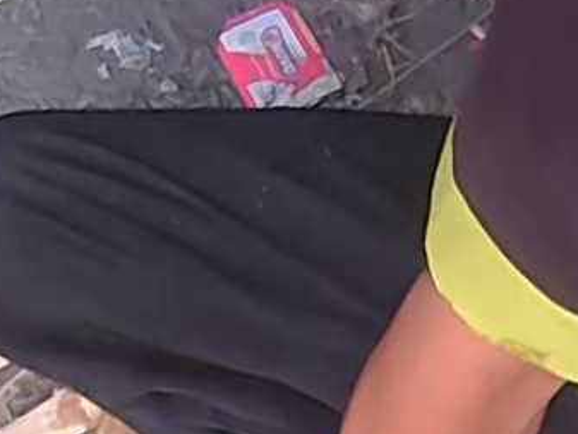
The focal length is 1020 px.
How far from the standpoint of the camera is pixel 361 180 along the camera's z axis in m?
0.446

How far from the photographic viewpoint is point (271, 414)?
480 millimetres

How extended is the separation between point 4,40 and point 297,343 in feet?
1.808

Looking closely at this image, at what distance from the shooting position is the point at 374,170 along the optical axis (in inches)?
17.60

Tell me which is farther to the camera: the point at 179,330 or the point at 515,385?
the point at 179,330

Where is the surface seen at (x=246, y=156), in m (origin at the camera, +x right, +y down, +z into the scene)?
(-0.019, -0.026, 0.453)

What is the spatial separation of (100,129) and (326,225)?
0.362 ft

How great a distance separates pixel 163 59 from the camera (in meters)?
0.869

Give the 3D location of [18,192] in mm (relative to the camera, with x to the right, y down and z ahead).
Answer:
(-116, -10, 446)

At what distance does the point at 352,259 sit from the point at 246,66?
1.427 ft

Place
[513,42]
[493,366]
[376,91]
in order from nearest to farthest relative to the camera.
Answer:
[513,42], [493,366], [376,91]

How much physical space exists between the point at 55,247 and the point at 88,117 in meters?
0.065

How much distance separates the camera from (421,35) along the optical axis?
0.854 m

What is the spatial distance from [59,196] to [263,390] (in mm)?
124

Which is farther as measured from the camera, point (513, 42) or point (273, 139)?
point (273, 139)

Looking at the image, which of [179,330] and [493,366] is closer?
[493,366]

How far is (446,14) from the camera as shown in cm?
85.8

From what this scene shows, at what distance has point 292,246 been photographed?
1.468ft

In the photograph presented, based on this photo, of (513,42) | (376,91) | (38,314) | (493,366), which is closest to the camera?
(513,42)

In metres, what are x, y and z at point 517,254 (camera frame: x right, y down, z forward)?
(0.068, 0.011, 0.301)

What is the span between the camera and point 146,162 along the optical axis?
1.482 feet

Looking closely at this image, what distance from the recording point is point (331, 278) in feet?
1.466
